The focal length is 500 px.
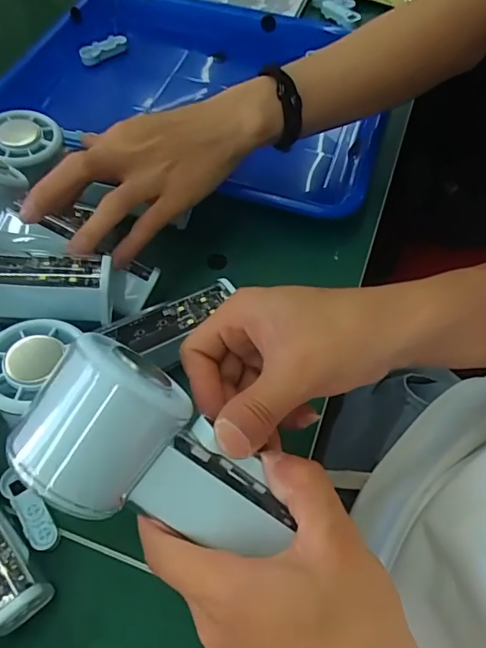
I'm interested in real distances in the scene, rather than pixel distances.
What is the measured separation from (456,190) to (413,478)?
0.523 meters

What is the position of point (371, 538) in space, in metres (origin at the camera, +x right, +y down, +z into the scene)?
(0.079, 0.132, 0.306)

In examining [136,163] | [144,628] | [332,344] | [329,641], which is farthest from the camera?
[136,163]

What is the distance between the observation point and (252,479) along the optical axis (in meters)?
0.216

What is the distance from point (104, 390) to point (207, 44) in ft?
1.500

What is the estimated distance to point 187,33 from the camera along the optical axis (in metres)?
0.508

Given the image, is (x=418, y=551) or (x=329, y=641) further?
(x=418, y=551)

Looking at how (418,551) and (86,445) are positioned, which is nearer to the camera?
(86,445)

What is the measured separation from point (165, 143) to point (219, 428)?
0.188 metres

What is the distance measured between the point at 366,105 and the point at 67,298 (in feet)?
0.830

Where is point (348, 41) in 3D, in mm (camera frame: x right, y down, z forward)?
(76, -203, 360)

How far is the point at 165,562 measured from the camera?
0.199m

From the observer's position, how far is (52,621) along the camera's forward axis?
0.826 feet

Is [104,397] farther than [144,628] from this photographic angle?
No

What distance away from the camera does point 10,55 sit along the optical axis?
1229mm

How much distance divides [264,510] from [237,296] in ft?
0.323

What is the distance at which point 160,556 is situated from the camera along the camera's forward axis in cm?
20.1

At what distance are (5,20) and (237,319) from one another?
46.76 inches

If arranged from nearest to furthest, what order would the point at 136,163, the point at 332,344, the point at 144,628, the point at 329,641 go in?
the point at 329,641
the point at 332,344
the point at 144,628
the point at 136,163

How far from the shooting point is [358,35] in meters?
0.359

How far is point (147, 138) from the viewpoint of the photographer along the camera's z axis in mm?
303

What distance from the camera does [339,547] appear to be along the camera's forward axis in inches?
7.52

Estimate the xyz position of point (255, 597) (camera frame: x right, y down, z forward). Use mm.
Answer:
(5, 102, 185)
